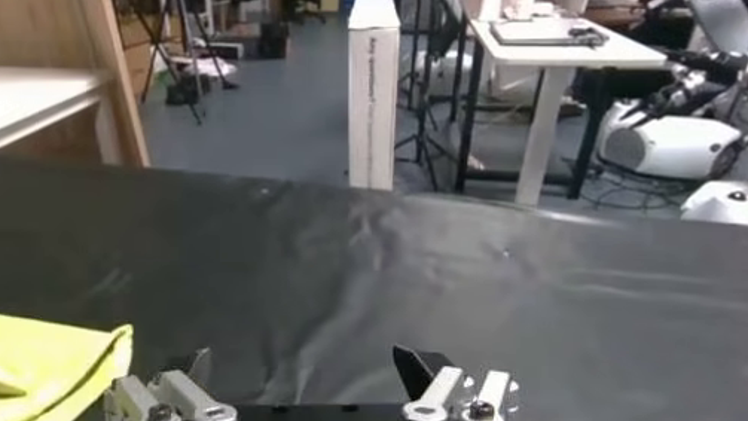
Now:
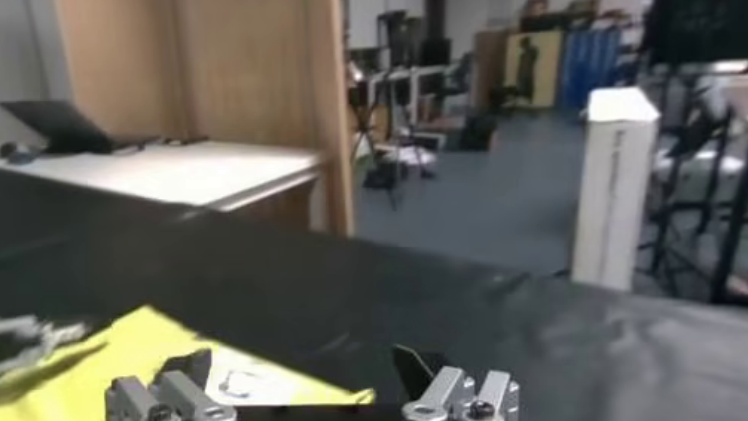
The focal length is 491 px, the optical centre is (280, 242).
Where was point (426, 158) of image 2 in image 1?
[226, 69]
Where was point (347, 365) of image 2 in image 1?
[116, 302]
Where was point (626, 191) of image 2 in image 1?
[382, 94]
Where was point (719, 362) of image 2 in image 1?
[424, 239]
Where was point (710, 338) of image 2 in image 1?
[420, 220]
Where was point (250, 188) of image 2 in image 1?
[18, 121]
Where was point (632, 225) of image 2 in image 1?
[389, 125]
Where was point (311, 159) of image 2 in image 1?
[90, 81]
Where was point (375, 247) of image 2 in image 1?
[151, 175]
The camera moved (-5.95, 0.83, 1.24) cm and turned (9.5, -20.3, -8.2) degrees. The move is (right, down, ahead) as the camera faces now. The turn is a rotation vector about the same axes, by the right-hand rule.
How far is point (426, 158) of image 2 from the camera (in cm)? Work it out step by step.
Match in image 1: (226, 69)
Lens distortion: small
Without the rotation = (226, 69) rotated by (-9.5, 20.3, 8.2) degrees = (421, 159)
Shift in x = 421 - 426 = -5 px, too small to triangulate
Depth by eye ≈ 467.7 cm
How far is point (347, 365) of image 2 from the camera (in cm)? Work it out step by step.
Match in image 1: (116, 302)
Lens distortion: small
Without the rotation = (116, 302) rotated by (-9.5, 20.3, 8.2) degrees = (281, 370)
Shift in x = 281 - 347 = -66 px
Pixels from centre = 281 - 280 = 1 px
Depth = (focal length × move right - pixels from centre × move ahead) / shift = (491 × (-5.95) - 1 × 1.24) / (-66) = (-2921.45 - 1.24) / (-66) = -2922.69 / (-66) = 44.3 cm
